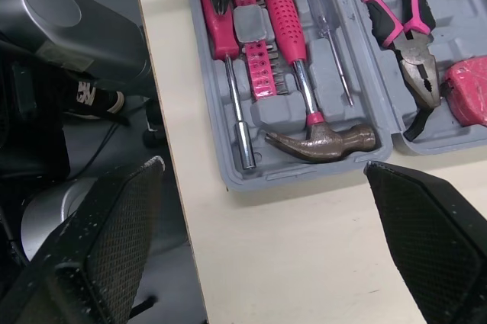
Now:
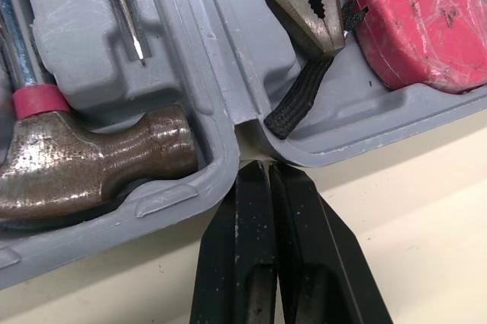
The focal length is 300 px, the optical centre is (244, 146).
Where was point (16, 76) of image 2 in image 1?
[308, 108]
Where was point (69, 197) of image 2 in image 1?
[331, 153]
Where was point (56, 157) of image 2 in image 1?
[326, 138]
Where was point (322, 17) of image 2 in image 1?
[430, 91]
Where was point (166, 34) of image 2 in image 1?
[363, 96]
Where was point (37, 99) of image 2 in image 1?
[316, 117]
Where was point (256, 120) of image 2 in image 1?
[399, 133]
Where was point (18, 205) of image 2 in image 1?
[314, 153]
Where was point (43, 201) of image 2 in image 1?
[322, 153]
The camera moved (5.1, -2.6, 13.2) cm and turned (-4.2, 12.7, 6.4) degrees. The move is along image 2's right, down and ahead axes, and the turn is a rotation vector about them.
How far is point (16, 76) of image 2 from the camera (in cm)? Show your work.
Match in image 1: (308, 108)
Lens distortion: small
With the camera's turn undone = (308, 108) rotated by (4.2, -12.7, -6.4) degrees = (235, 83)
Parallax in x = 235 − 16 = 219 px
Pixels from centre = 235 − 244 = -9 px
Depth = (focal length × move right − pixels from centre × move ahead) ÷ parallax = (300 × 5.1 − (-9) × 13.2) ÷ 219 = (1530 − (-118.8)) ÷ 219 = 1648.8 ÷ 219 = 7.5 cm
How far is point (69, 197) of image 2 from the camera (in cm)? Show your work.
Match in image 1: (331, 153)
Lens distortion: small
With the camera's turn undone = (331, 153) rotated by (4.2, -12.7, -6.4) degrees = (261, 125)
Parallax in x = 261 − 69 = 192 px
Pixels from centre = 261 − 244 = 17 px
Depth = (focal length × move right − pixels from centre × move ahead) ÷ parallax = (300 × 5.1 − 17 × 13.2) ÷ 192 = (1530 − 224.4) ÷ 192 = 1305.6 ÷ 192 = 6.8 cm
